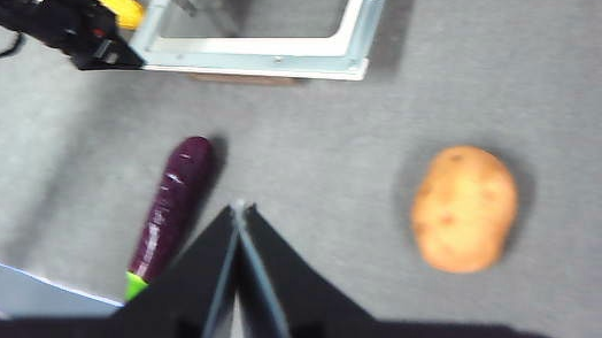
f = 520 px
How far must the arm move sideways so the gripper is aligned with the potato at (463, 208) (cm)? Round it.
15 cm right.
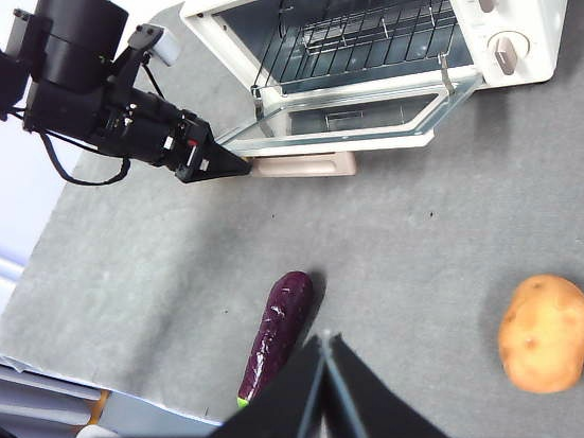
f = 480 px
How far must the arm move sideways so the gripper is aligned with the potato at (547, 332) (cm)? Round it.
16 cm right.
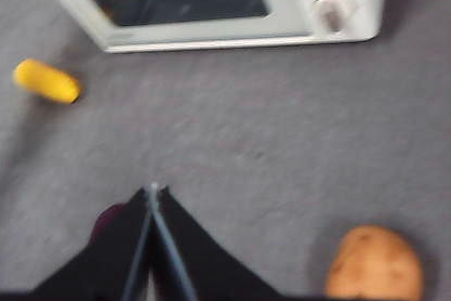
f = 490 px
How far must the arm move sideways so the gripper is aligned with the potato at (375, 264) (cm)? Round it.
16 cm right.
